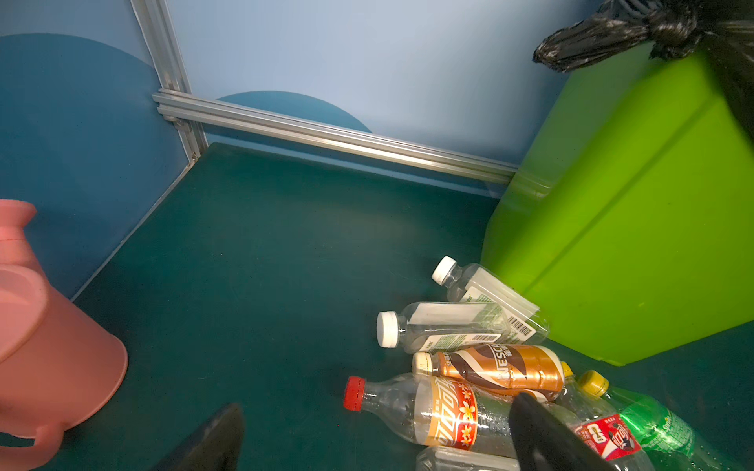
<question>Which way could the pink watering can @ x=64, y=362 slide in the image and risk hitting the white-capped bottle @ x=472, y=285, right or left?</question>
<answer>right</answer>
<question>If one arm comes in from the left edge of the photo and another from the right, which arm is farther from the bag @ x=684, y=25, left or right?</question>
<answer>left</answer>
<question>Which side should I shove the bag @ x=684, y=25 from, left or right, so it slides out of the frame across the closer side edge?</question>
<answer>left</answer>
